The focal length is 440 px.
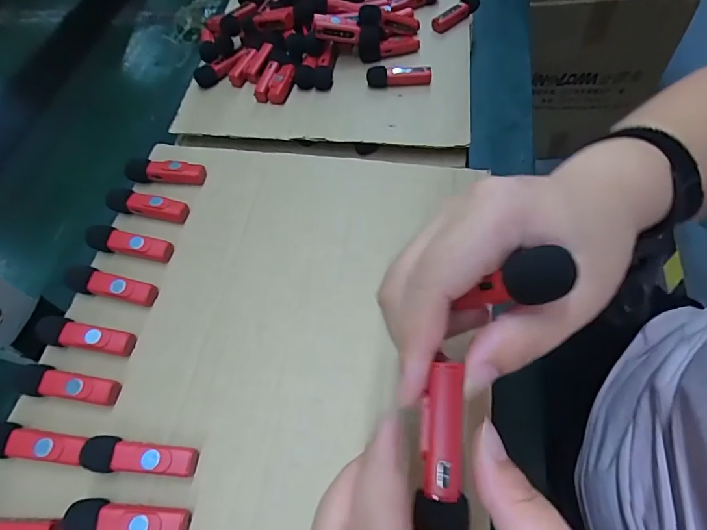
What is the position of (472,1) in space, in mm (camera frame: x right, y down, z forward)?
(135, -299, 500)

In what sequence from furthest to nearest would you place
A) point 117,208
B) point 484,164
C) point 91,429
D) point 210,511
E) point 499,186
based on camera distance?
point 484,164 > point 117,208 > point 91,429 > point 210,511 > point 499,186

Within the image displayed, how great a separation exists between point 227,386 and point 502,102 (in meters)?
0.383

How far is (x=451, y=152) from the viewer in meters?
0.411

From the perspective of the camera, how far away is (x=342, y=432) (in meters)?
0.266

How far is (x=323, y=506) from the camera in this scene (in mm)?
154

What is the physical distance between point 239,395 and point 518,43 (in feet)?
1.656

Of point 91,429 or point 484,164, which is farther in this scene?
point 484,164

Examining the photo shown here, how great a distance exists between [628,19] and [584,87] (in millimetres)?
178

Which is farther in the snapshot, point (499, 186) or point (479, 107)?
point (479, 107)

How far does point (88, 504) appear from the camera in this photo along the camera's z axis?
242mm

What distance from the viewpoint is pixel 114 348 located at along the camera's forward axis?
0.949 ft

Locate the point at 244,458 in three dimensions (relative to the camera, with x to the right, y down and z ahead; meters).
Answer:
(-0.064, 0.114, 0.259)

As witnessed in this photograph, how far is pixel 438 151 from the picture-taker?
0.411m

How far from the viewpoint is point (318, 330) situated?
0.294m

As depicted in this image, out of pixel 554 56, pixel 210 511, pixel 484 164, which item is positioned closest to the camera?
pixel 210 511

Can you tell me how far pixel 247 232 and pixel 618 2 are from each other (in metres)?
0.980

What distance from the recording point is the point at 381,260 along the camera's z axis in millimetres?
321

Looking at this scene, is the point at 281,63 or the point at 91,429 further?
the point at 281,63

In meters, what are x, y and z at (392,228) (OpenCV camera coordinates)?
(0.029, -0.028, 0.333)

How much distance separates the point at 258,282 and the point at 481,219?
0.207m

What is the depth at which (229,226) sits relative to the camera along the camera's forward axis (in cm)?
35.5
